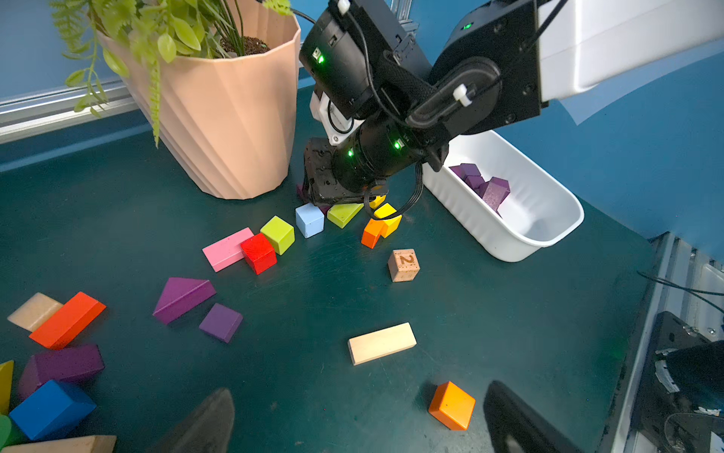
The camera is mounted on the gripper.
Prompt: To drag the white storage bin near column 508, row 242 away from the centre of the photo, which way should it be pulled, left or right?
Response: right

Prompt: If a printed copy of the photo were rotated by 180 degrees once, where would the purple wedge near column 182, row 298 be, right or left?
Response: right

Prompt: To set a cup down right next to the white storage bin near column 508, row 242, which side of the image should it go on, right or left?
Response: right

